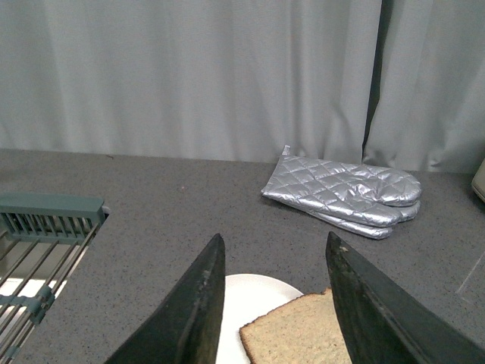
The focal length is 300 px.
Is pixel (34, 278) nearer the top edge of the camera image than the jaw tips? no
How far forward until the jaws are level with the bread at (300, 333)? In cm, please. 11.8 centimeters
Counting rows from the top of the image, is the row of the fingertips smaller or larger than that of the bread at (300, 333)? smaller
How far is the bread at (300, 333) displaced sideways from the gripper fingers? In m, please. right 0.051 meters
